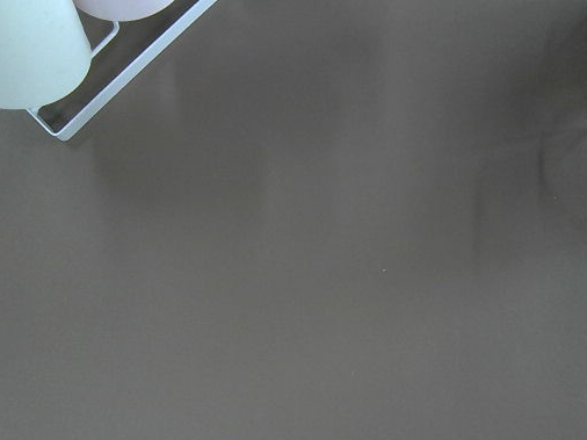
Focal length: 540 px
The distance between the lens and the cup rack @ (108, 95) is 38.6 centimetres.
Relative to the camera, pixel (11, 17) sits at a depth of 25.7 centimetres.
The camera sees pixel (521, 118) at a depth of 37.8 centimetres.
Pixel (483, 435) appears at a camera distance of 35.0 centimetres.
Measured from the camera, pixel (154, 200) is 37.8 centimetres away.
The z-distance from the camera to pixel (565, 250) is 36.5 centimetres.
